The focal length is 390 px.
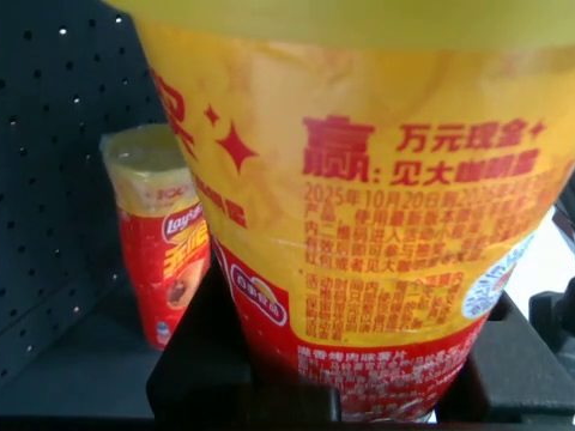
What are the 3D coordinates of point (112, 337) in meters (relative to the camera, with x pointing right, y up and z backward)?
(-0.168, -0.117, -0.382)

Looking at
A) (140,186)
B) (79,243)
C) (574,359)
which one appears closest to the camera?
(140,186)

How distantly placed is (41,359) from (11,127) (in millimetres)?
208

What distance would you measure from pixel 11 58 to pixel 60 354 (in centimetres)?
25.1

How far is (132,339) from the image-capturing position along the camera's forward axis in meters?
0.384

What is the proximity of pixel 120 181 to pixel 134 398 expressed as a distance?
0.199 meters

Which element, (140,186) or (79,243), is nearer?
(140,186)

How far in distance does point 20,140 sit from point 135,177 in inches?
3.69

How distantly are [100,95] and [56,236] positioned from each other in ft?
0.397

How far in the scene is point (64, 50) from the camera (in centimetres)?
28.2

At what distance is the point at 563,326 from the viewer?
1.724 feet

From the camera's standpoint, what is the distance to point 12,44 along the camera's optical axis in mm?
251

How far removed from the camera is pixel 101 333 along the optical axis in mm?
383

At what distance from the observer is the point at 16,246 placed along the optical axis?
0.301m

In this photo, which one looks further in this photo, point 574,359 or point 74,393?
point 574,359

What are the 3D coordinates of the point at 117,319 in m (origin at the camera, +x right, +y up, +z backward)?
(-0.169, -0.104, -0.398)

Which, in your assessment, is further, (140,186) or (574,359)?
(574,359)

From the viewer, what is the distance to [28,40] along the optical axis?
259 millimetres

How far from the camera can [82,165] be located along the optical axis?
1.081 feet

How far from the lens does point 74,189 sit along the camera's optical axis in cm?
33.1

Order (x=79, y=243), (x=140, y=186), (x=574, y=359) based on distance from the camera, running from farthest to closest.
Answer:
(x=574, y=359)
(x=79, y=243)
(x=140, y=186)

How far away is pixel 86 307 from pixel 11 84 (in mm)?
220

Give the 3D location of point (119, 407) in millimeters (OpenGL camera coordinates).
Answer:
(-142, -162, -333)
